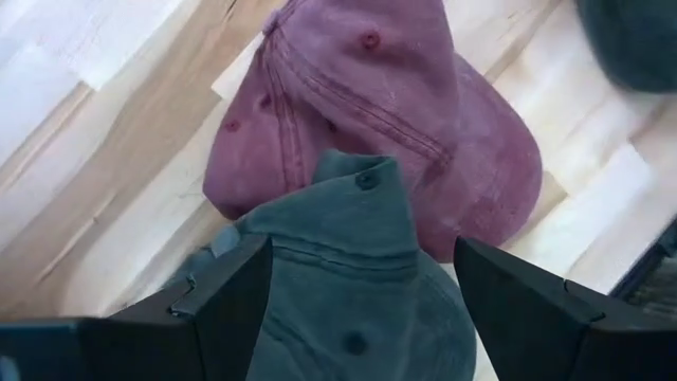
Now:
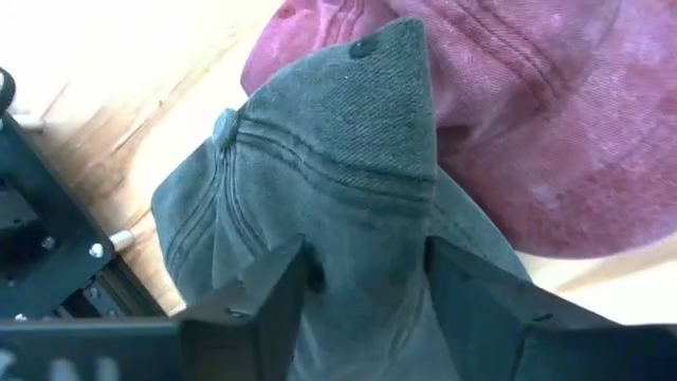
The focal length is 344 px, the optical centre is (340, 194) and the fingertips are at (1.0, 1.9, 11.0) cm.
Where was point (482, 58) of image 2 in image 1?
[405, 152]
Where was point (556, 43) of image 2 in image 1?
[443, 135]
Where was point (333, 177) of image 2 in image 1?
[366, 267]
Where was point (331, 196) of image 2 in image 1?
[366, 280]
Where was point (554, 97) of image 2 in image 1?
[446, 164]
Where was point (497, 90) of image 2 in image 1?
[418, 170]
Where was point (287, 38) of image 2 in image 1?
[245, 149]
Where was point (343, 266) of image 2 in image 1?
[380, 324]
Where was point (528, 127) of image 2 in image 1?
[434, 185]
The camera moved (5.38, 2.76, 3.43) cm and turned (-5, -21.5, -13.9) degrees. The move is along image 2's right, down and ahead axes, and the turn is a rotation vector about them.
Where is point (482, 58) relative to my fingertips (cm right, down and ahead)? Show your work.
In image 1: (405, 152)
Lens distortion: small
With the camera's turn undone = (405, 152) rotated by (5, 21.5, 13.9) degrees = (572, 149)
Parallax in y = 149 − 58 = 91 px
Pixels from centre = 149 − 194 = -45 px
Depth = (focal length × move down − pixels from centre × move ahead) ÷ parallax = (344 × 2.76 − (-45) × 3.43) ÷ 91 = (949.44 − (-154.35)) ÷ 91 = 1103.79 ÷ 91 = 12.1 cm
Right of the camera = (x − centre x) × depth ÷ focal length = (482 − 340) × 12.1 ÷ 344 = 5.0 cm
Down from the camera = (y − centre y) × depth ÷ focal length = (58 − 194) × 12.1 ÷ 344 = -4.8 cm
From the fingertips = (right, down, depth) − fingertips = (5.0, -4.8, 12.1) − (1.0, 1.9, 11.0) = (4.0, -6.7, 1.1) cm
If I closed now, would that point be between the fingertips? no
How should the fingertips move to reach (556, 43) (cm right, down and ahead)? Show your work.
In image 1: (443, 135)
Lens distortion: small
With the camera's turn undone = (443, 135) rotated by (5, 21.5, 13.9) degrees = (633, 138)
Parallax in y = 138 − 43 = 95 px
Pixels from centre = 138 − 194 = -56 px
Depth = (focal length × move down − pixels from centre × move ahead) ÷ parallax = (344 × 2.76 − (-56) × 3.43) ÷ 95 = (949.44 − (-192.08)) ÷ 95 = 1141.52 ÷ 95 = 12.0 cm
Right of the camera = (x − centre x) × depth ÷ focal length = (556 − 340) × 12.0 ÷ 344 = 7.5 cm
Down from the camera = (y − centre y) × depth ÷ focal length = (43 − 194) × 12.0 ÷ 344 = -5.3 cm
From the fingertips = (right, down, depth) − fingertips = (7.5, -5.3, 12.0) − (1.0, 1.9, 11.0) = (6.5, -7.2, 1.0) cm
If I closed now, would that point be between the fingertips? no
